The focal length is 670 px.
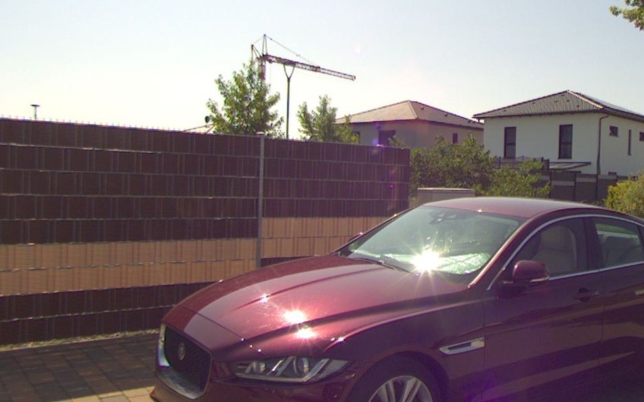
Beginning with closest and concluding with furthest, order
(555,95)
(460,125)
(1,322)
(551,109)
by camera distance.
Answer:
(1,322)
(551,109)
(555,95)
(460,125)

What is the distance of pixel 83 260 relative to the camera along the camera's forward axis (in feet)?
20.1

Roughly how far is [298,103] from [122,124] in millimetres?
22723

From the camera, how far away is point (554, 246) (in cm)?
482

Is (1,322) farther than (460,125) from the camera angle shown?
No

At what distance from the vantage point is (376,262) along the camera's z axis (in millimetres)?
4388

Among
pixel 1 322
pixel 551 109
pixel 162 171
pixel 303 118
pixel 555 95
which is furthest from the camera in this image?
pixel 555 95

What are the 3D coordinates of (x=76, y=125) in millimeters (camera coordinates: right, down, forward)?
(-2087, -623, 6051)

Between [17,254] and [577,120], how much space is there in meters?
41.8

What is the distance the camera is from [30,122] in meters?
5.86

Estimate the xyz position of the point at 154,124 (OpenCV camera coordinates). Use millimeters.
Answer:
(-1520, -680, 6413)

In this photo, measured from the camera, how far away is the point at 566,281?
409cm

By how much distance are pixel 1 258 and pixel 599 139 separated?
4133 centimetres

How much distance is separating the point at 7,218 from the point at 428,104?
181 ft

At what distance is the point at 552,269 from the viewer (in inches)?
155

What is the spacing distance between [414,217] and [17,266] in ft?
10.8

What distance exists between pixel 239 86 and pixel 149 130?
13.0 m

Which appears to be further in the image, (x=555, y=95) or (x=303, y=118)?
(x=555, y=95)

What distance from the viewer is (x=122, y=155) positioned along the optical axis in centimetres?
627

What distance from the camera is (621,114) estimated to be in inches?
1719

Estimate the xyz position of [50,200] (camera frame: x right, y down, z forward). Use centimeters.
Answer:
(-225, 0, 593)

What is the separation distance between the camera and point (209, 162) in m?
6.65
